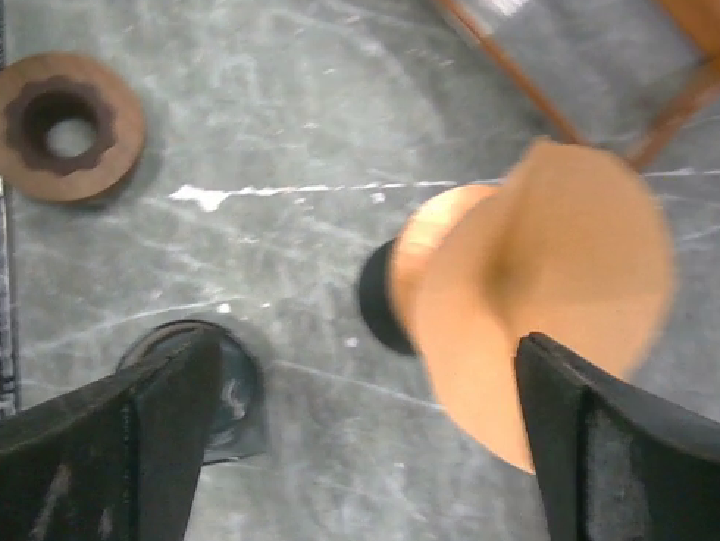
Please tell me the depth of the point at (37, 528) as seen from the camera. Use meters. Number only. 0.074
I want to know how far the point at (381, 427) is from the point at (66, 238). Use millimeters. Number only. 257
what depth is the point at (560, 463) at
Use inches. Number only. 4.4
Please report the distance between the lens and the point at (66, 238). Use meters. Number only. 0.403
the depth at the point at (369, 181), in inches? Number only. 17.6
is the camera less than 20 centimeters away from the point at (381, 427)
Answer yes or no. No.
